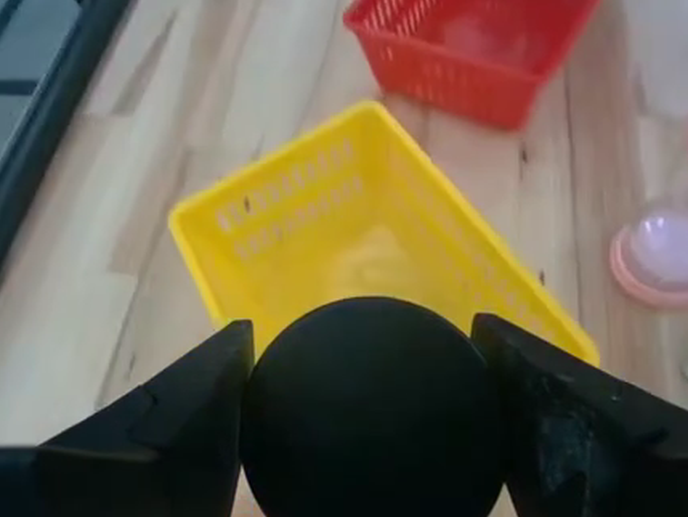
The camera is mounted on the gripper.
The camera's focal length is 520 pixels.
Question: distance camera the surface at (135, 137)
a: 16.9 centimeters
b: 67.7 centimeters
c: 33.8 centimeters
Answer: c

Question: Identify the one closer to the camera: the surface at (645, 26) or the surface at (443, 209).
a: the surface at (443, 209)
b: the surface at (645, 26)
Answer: a

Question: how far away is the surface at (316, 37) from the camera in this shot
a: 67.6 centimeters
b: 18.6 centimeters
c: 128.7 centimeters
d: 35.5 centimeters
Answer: d

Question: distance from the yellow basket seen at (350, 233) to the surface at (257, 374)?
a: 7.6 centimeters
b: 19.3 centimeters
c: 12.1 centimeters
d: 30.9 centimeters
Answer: b

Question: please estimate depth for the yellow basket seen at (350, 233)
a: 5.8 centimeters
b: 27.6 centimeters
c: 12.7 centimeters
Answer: b

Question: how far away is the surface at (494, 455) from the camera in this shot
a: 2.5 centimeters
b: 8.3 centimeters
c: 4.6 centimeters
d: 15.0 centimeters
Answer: b

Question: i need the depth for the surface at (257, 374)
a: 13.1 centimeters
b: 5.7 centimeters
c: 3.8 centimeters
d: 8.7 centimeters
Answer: d

